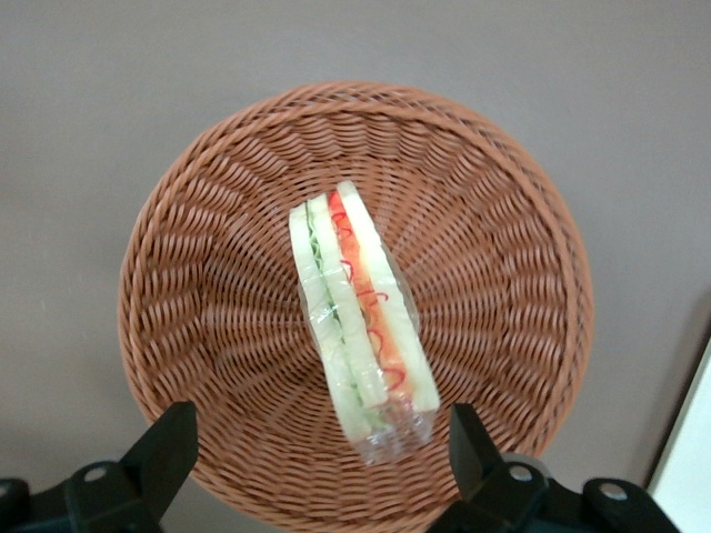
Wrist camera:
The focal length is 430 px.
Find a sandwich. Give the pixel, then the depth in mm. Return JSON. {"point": [356, 310], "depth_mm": 214}
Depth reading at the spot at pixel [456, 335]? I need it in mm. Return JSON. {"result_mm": 305}
